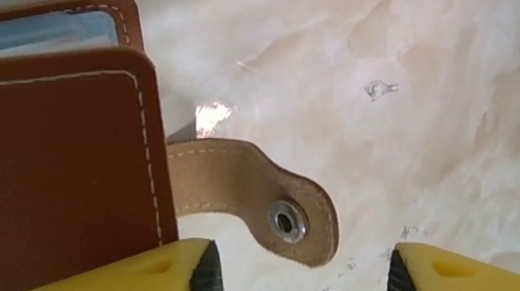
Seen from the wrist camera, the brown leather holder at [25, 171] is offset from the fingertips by 4 cm left.
